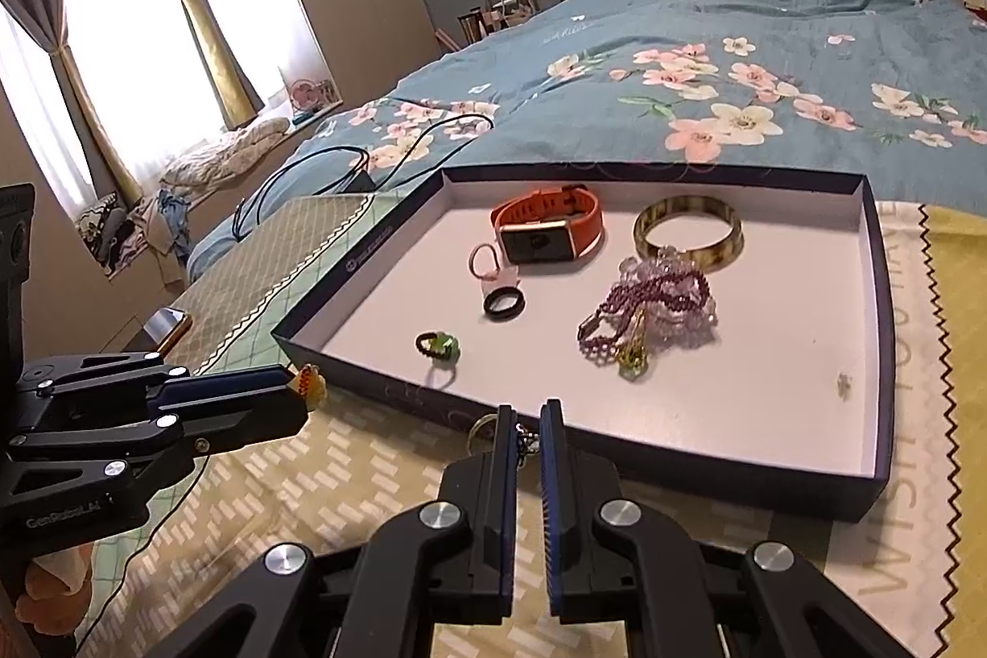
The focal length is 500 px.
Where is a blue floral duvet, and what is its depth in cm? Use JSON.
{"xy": [791, 55], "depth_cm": 70.8}
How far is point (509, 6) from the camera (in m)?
2.276
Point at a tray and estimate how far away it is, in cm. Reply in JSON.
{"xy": [778, 415], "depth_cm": 17.2}
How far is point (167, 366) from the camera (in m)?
0.161
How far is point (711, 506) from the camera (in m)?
0.155
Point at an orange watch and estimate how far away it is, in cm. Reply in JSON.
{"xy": [550, 225], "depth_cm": 27.1}
